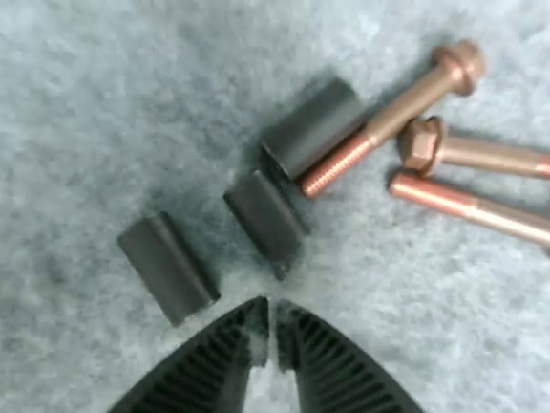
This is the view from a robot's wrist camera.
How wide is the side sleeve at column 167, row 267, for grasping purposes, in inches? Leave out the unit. 0.7
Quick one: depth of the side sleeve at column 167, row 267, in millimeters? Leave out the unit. 135
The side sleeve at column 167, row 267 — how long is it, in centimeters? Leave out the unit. 3.4
